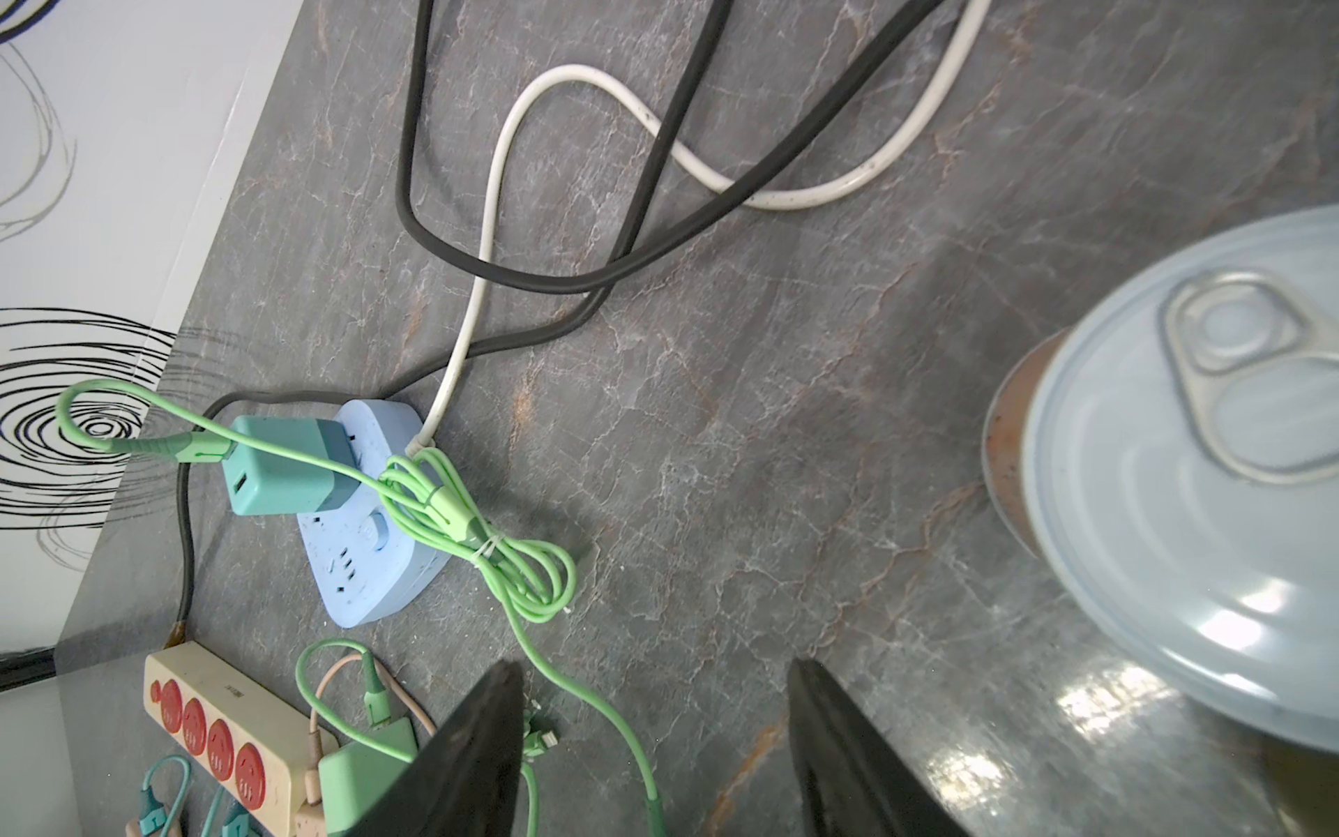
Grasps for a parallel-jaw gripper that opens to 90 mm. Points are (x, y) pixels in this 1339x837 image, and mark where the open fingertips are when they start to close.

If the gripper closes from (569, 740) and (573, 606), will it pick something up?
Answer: No

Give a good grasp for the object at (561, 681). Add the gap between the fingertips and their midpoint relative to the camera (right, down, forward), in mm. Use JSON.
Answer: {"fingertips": [[561, 723], [600, 645]], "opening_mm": 43, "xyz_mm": [-33, 111, 208]}

